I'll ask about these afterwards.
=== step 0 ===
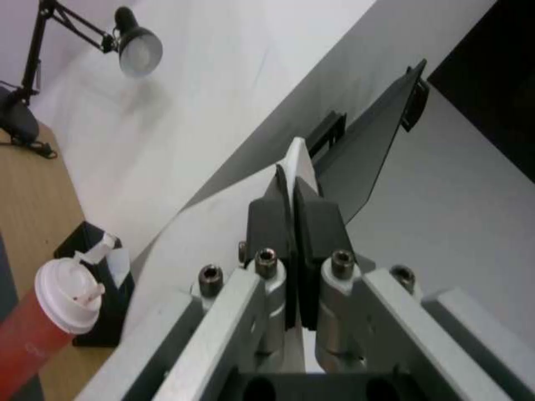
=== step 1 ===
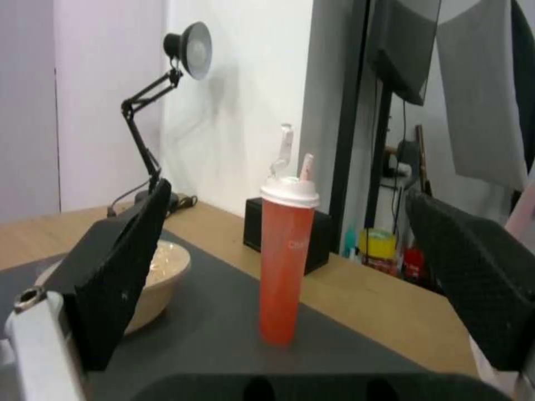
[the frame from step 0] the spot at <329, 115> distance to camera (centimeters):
83.9
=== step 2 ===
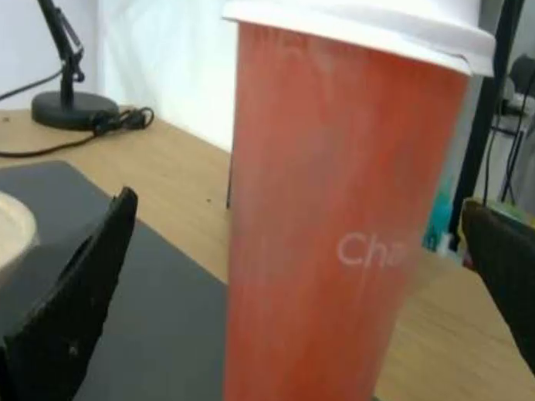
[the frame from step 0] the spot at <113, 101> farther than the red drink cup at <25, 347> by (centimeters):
61.3
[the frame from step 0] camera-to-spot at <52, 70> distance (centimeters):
104.1
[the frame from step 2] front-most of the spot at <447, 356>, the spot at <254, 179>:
spot at <254, 179>
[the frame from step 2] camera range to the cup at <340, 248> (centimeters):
11.3
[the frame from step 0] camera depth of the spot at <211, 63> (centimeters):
86.8
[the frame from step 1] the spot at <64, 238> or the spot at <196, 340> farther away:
spot at <64, 238>
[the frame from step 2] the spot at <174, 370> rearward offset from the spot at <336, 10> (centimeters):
15.6
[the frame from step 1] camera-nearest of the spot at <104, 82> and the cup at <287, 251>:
cup at <287, 251>
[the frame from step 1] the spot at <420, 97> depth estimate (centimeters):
117.0
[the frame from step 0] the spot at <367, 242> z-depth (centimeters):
244.9
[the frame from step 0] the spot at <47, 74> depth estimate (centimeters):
103.8
